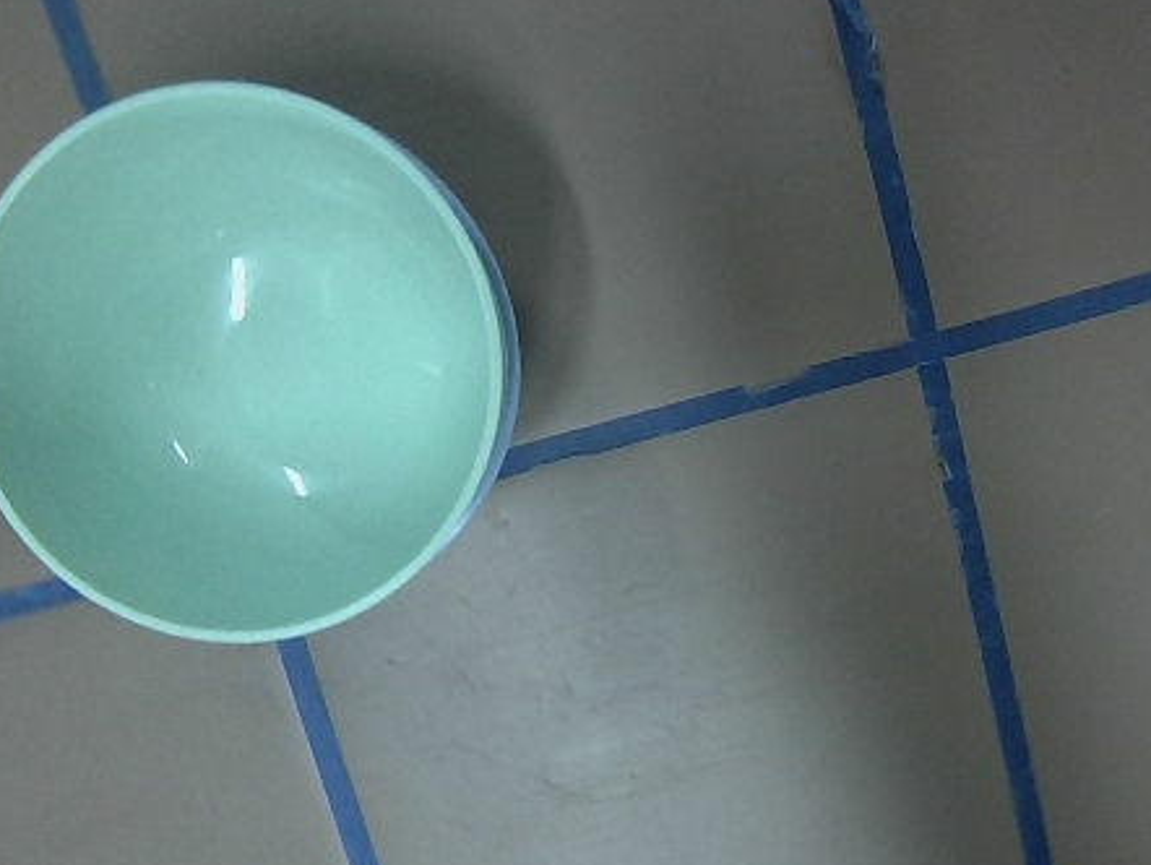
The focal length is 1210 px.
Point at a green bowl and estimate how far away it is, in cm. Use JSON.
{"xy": [238, 345], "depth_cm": 39.2}
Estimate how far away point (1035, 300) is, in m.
0.415
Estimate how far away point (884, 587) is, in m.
0.431
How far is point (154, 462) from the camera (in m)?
0.376
